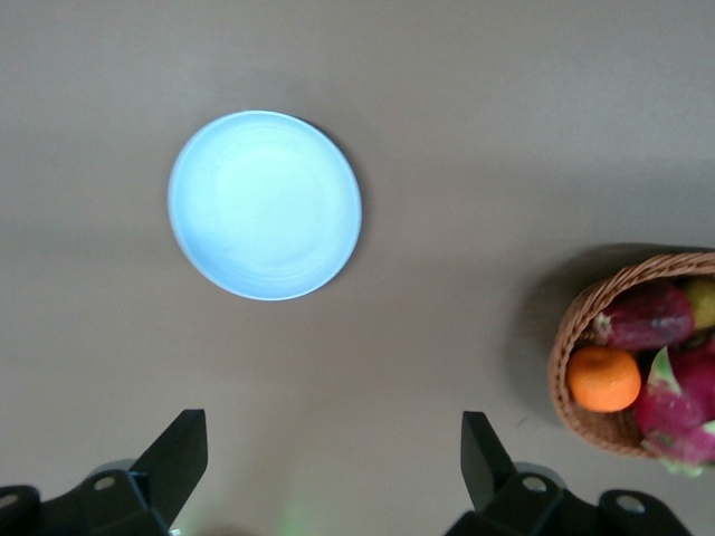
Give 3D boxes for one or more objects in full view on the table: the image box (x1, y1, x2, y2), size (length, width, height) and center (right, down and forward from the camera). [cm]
1. light blue plate: [168, 111, 362, 300]; [19.6, 19.2, 2.0]; [-9.7, -6.3, 46.3] cm

